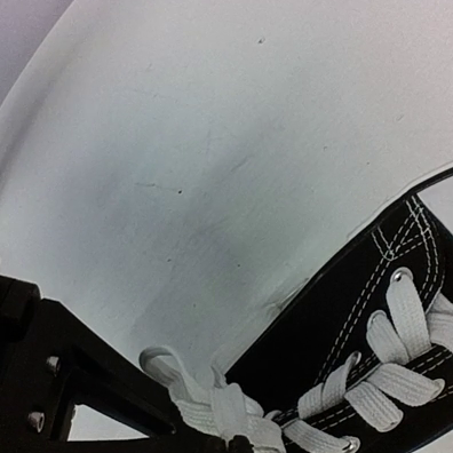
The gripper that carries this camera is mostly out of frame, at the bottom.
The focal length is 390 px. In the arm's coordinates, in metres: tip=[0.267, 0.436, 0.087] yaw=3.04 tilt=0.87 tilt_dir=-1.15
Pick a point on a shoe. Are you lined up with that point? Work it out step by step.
Shoe: at (439, 307)
Spot straight below the gripper: (277, 431)
Error right in the picture ≈ 0.051 m
Error up in the picture ≈ 0.036 m
Picture right, in the arm's axes = (cos(yaw), sin(yaw)) = (cos(3.04), sin(3.04)) = (-0.995, 0.101)
Picture up, in the arm's axes = (-sin(yaw), cos(yaw)) = (-0.101, -0.995)
Move = error right * picture right + error up * picture up = 0.051 * (-0.995, 0.101) + 0.036 * (-0.101, -0.995) = (-0.054, -0.031) m
New position = tip + move = (0.267, 0.436) + (-0.054, -0.031) = (0.213, 0.405) m
Length of the move = sqrt((-0.054)^2 + (-0.031)^2) = 0.062 m
Lined up (within 0.02 m)? 0.062 >= 0.02, so no
